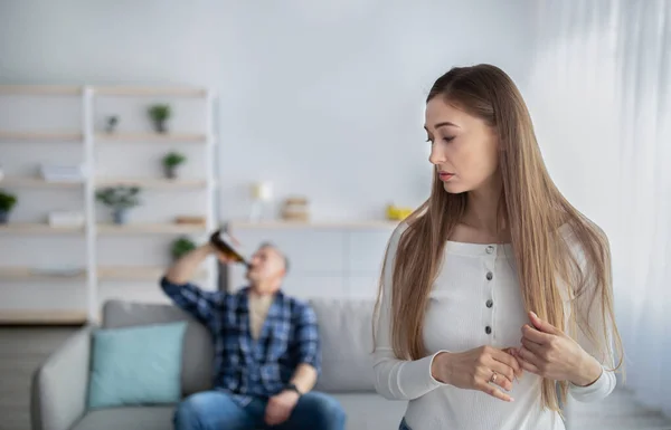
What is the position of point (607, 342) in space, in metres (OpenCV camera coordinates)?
(0.46, 0.22, 1.15)

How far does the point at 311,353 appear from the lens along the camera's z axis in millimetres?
2564

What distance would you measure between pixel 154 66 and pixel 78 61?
65 cm

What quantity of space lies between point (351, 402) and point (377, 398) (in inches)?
4.4

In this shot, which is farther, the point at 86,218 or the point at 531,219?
the point at 86,218

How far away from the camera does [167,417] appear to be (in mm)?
2531

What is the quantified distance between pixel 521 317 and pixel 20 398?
3462 millimetres

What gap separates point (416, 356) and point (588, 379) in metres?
0.31

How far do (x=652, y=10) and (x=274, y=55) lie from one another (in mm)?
3366

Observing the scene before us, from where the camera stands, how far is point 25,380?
4.15 meters

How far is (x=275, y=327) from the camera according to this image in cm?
260

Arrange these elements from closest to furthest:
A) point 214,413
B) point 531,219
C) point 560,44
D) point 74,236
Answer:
1. point 531,219
2. point 214,413
3. point 560,44
4. point 74,236

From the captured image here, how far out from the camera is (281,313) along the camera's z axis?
2635mm

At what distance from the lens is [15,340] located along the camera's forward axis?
204 inches

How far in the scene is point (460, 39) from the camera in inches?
236

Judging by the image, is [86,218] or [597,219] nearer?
[597,219]

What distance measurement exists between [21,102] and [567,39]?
14.3 feet

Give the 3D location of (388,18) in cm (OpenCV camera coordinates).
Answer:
(47, -172, 596)

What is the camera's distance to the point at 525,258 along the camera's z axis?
3.78ft

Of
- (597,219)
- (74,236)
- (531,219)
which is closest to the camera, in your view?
(531,219)

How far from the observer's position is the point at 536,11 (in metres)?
5.93

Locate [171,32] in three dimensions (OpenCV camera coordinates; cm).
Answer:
(-142, -158, 591)

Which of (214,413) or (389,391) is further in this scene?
(214,413)
